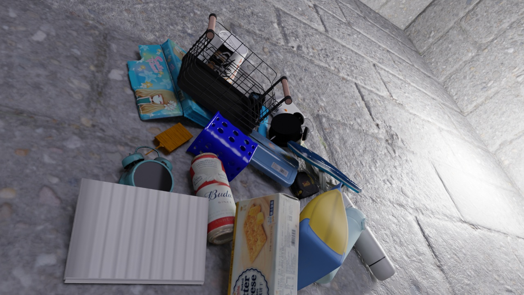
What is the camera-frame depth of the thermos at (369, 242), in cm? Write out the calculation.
Edge pixels: (342, 193), (394, 273)
Real size across the line of sight ≈ 23.5 cm
Size in the image = √((394 − 342)² + (273 − 193)²) = 95 px
Focal length ≈ 380 px
Distance = focal length × real size / size in the image = 380 × 23.5 / 95 = 94.0 cm
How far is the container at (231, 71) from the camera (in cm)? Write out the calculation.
Edge pixels: (206, 28), (291, 103)
Real size across the line of sight ≈ 25.8 cm
Size in the image = √((291 − 206)² + (103 − 28)²) = 113 px
Distance = focal length × real size / size in the image = 380 × 25.8 / 113 = 86.8 cm
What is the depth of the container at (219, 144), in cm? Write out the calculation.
Edge pixels: (201, 131), (246, 166)
Real size across the line of sight ≈ 12.1 cm
Size in the image = √((246 − 201)² + (166 − 131)²) = 57 px
Distance = focal length × real size / size in the image = 380 × 12.1 / 57 = 80.7 cm
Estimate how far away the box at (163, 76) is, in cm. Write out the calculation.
Edge pixels: (168, 38), (192, 120)
Real size across the line of sight ≈ 19.4 cm
Size in the image = √((192 − 168)² + (120 − 38)²) = 85 px
Distance = focal length × real size / size in the image = 380 × 19.4 / 85 = 86.7 cm
